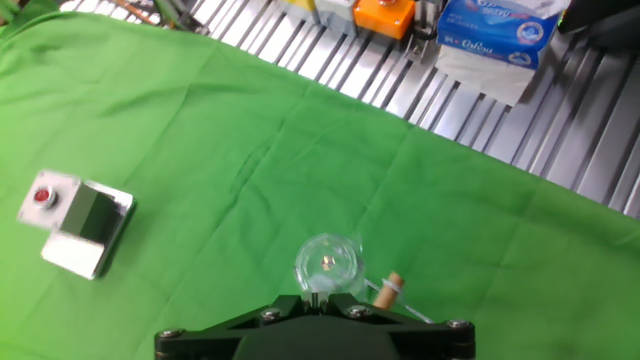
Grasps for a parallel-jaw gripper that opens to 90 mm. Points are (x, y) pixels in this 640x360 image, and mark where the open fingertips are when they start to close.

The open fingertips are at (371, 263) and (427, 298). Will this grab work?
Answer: Yes

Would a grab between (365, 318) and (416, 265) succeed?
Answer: Yes

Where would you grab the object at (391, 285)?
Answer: [[374, 282], [409, 301]]

